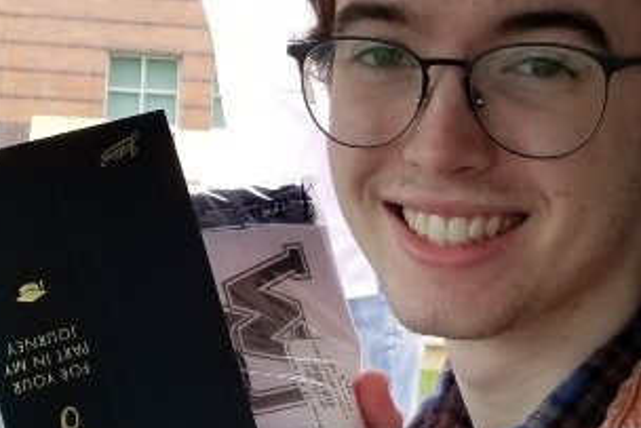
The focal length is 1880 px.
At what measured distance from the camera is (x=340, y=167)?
5.07 feet

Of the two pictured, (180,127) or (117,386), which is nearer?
(117,386)

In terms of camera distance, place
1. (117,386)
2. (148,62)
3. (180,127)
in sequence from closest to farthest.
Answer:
(117,386), (180,127), (148,62)

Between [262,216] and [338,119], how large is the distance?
0.33 ft

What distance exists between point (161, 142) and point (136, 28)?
266cm

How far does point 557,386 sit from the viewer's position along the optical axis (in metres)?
1.49

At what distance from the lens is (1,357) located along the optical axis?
135 centimetres

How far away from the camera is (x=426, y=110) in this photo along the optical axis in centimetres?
146

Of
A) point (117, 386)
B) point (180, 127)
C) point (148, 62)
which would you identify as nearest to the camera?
point (117, 386)

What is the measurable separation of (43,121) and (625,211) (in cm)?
145

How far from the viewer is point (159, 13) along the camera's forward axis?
13.1 ft

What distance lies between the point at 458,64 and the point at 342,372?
27 cm

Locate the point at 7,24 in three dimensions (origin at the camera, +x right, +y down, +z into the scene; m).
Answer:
(-0.69, -0.42, 4.17)

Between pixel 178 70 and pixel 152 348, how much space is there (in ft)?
7.43

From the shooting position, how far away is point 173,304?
1374mm

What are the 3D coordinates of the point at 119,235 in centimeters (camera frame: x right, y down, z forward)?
(-15, 2, 138)

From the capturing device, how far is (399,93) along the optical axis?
1486mm

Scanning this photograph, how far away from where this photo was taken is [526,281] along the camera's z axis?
4.82 ft

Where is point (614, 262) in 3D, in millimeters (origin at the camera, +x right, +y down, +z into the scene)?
(234, 39, 1505)

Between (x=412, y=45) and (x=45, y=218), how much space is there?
321mm

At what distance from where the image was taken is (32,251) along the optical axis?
1365mm

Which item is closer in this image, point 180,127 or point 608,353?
point 608,353

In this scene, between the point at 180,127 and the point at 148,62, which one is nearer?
the point at 180,127
